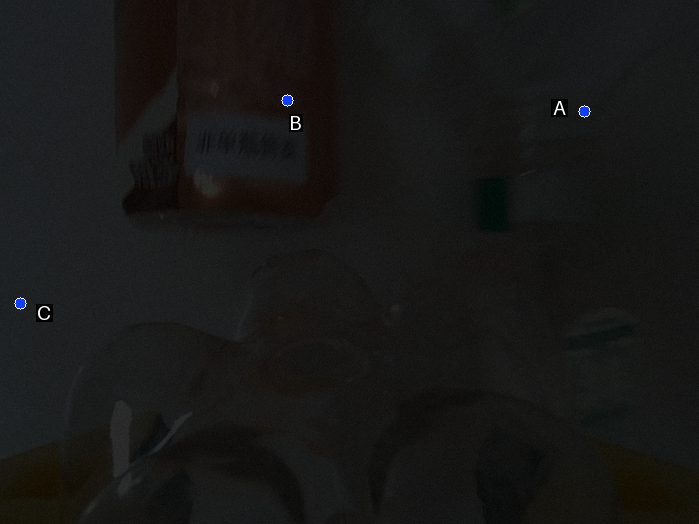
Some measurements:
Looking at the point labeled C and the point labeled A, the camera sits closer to the point labeled C.
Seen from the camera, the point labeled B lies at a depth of 0.109m.
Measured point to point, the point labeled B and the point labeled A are 0.159m apart.
